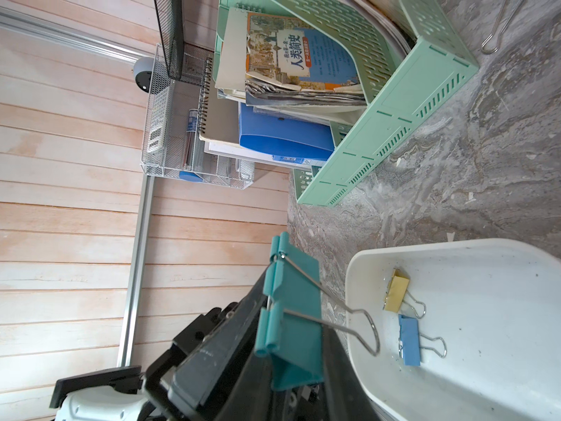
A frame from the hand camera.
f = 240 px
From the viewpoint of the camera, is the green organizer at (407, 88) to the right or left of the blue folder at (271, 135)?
right
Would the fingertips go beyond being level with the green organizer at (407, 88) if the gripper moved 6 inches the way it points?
no
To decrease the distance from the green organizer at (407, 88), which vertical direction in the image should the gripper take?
up
